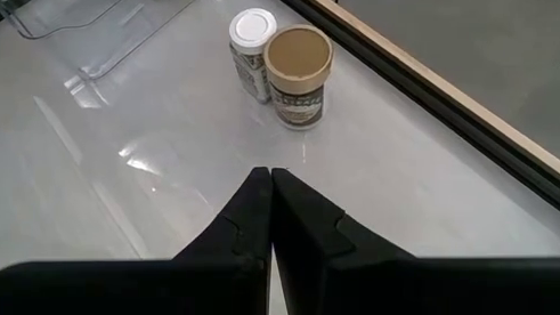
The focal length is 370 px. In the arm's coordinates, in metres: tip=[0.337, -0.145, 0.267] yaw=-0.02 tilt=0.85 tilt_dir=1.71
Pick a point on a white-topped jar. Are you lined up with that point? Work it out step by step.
White-topped jar: pixel (252, 26)
Where the gripper would land if it went straight down: (298, 270)
Gap right in the picture ≈ -0.024 m
Gap up in the picture ≈ 0.202 m
Picture right, in the arm's axes = (cos(yaw), sin(yaw)) = (cos(-0.02), sin(-0.02)) = (1.000, -0.020)
Picture up, in the arm's axes = (-sin(yaw), cos(yaw)) = (0.020, 1.000)
Move = gap right × picture right + gap up × picture up = -0.024 × (1.000, -0.020) + 0.202 × (0.020, 1.000) = (-0.020, 0.202) m
Target = tip + move = (0.337, -0.145) + (-0.020, 0.202) = (0.317, 0.057) m
Length of the move = √((-0.020)² + 0.202²) = 0.203 m
Lined up (within 0.02 m)? 0.203 ≥ 0.02, so no
